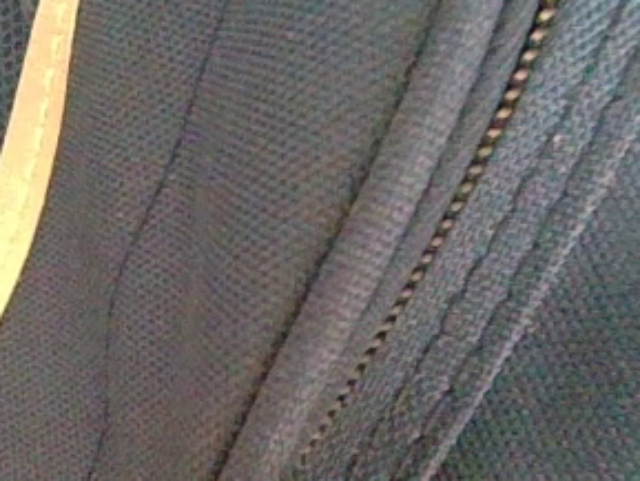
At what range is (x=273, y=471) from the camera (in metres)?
0.074

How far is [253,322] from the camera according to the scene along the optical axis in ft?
0.255

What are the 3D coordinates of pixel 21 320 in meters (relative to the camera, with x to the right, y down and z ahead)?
(-0.039, 0.010, 0.110)

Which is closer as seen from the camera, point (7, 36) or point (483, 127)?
point (483, 127)

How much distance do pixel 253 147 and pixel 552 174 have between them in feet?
0.086

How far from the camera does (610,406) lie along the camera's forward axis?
8.9 cm

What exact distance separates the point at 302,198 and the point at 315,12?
0.016 meters

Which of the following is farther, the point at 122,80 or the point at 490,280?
the point at 122,80

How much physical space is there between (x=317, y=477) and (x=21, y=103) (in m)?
0.064

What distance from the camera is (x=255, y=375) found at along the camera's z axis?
0.076m

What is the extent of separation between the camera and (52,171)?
4.35 inches

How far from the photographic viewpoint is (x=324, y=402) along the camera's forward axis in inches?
2.99

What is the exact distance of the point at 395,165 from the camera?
75 mm

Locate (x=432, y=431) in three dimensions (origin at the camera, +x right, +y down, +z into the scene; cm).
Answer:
(1.0, 1.7, 8.0)

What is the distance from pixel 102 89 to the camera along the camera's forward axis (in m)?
0.105

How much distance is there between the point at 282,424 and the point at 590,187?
34 millimetres

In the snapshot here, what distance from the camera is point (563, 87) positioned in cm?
8.1

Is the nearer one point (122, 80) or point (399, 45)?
point (399, 45)

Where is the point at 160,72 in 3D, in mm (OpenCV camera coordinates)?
(-18, -19, 99)
